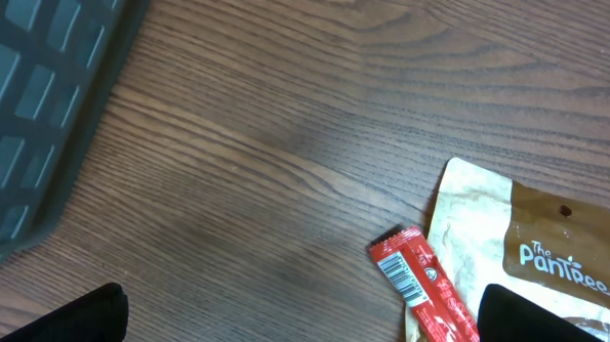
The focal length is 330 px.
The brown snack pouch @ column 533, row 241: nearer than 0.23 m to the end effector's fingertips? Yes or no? yes
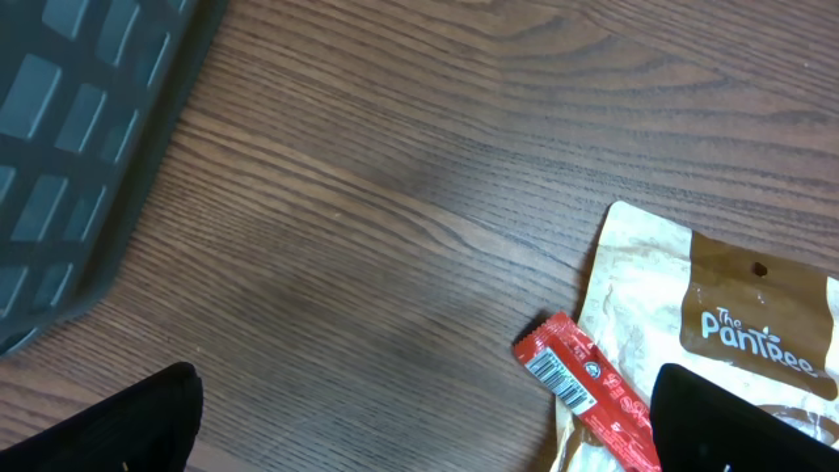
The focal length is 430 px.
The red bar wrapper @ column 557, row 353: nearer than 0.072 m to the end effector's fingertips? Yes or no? no
